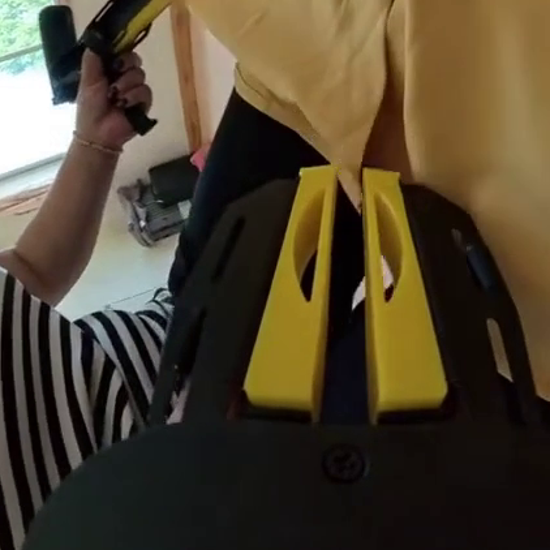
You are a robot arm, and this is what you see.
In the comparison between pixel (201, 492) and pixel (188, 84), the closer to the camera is pixel (201, 492).
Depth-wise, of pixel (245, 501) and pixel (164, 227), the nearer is pixel (245, 501).
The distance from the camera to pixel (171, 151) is 13 ft.
